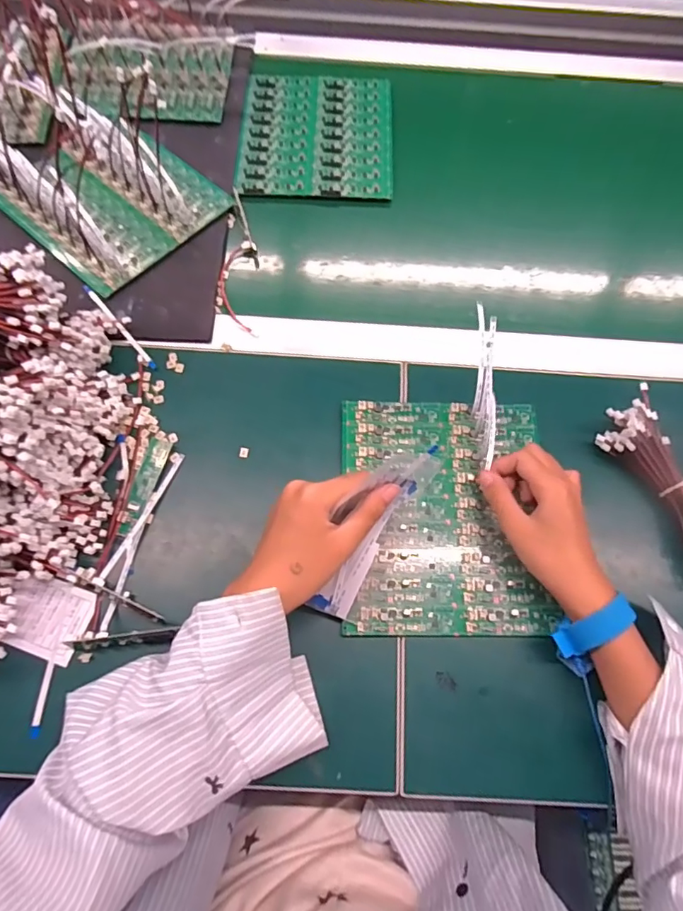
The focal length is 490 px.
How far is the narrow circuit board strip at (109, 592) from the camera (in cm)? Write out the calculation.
Endpoints: (40, 560), (163, 617)
True size ≈ 10.5 cm
Apparent size = √((163 − 40)² + (617 − 560)²) = 136 px
Depth = focal length × true size ÷ apparent size = 490 × 10.5 ÷ 136 = 37.8 cm
